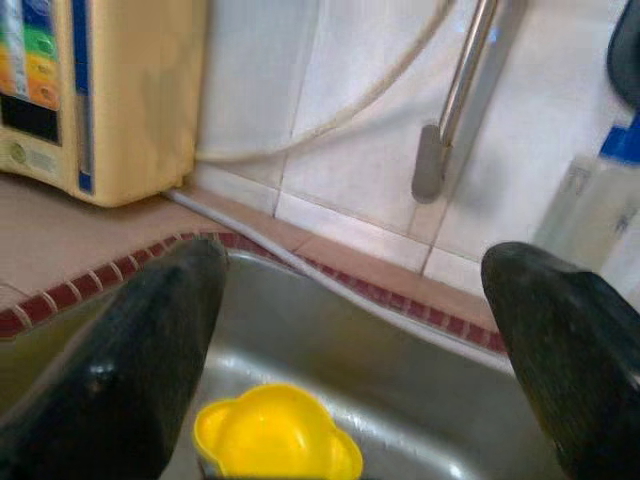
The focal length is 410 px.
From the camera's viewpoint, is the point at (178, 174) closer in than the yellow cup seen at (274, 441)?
nope
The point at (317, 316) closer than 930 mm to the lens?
yep
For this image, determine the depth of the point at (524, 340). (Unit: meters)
~0.082 m
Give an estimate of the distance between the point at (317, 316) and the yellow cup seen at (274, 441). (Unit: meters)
~0.120 m
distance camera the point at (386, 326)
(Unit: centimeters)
~37.5 cm
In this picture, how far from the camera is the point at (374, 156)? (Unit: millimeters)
~431 mm
